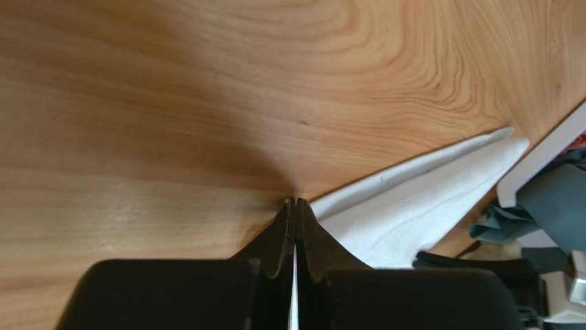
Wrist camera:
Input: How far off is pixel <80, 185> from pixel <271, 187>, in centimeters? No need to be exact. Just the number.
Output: 7
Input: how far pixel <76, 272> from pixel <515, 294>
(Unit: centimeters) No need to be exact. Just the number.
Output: 39
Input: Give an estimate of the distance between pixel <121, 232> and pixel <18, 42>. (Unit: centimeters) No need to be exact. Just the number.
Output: 7
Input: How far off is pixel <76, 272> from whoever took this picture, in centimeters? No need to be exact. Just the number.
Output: 11
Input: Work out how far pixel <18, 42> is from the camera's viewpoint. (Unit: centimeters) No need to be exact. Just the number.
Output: 6
